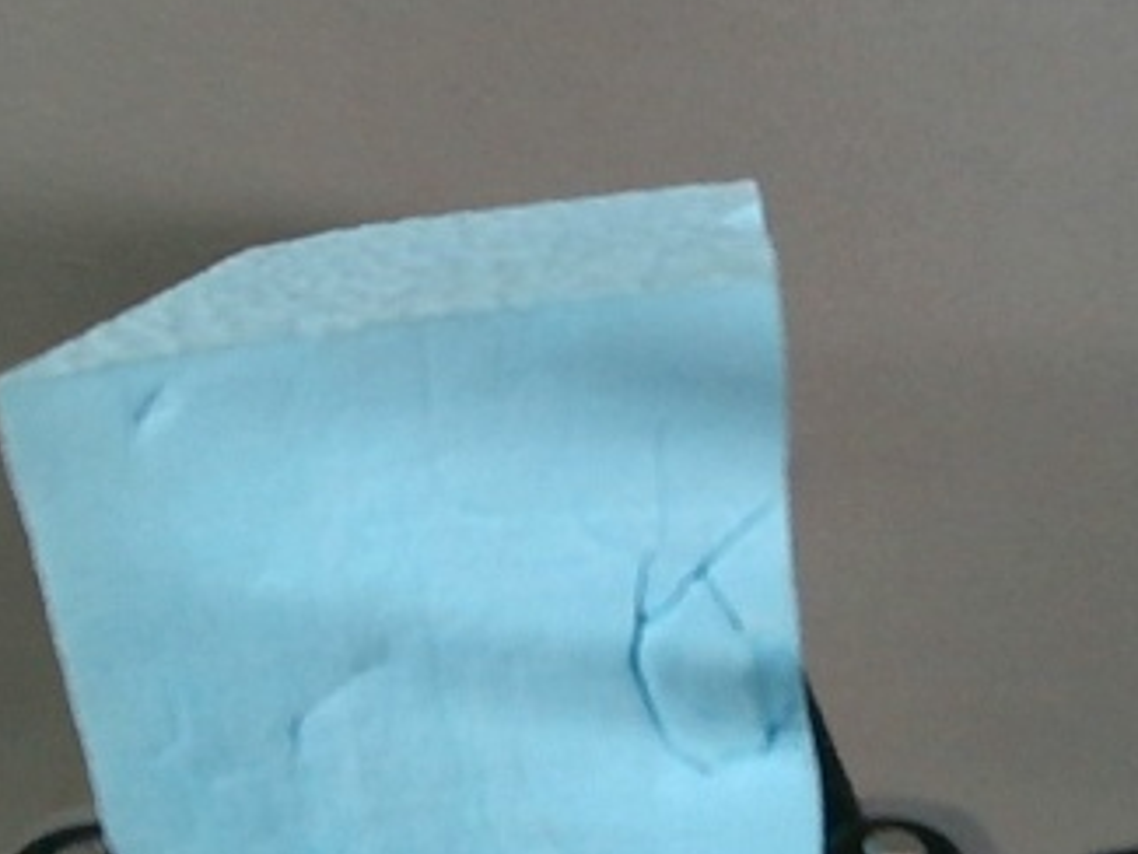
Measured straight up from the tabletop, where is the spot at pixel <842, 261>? 0.0 cm.
